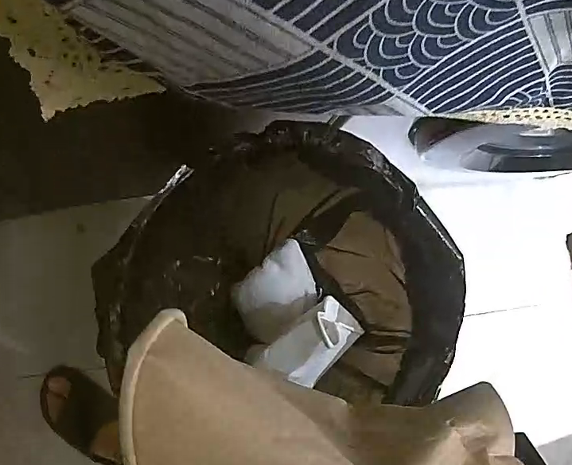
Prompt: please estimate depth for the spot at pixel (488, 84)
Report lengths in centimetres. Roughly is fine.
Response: 25 cm

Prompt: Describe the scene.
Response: A bin with a black plastic liner stands on a tiled floor, with crumpled white items inside. A tan, paper-like object with a rolled rim is in the foreground, and patterned fabric hangs across the top. Part of a foot in a dark sandal shows at the lower left.

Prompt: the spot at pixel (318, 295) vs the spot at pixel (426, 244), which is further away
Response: the spot at pixel (318, 295)

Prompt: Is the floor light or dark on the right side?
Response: The floor on the right side is light.

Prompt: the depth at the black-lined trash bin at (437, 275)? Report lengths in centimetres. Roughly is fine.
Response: 34 cm

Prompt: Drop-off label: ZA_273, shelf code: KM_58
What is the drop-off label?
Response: The drop-off label is ZA_273.

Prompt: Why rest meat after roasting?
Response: Resting helps the meat hold on to its juices when it is cut.

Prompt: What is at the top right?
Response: Navy and white patterned fabric

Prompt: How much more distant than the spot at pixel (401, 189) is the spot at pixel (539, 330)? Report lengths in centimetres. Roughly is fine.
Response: 61 cm

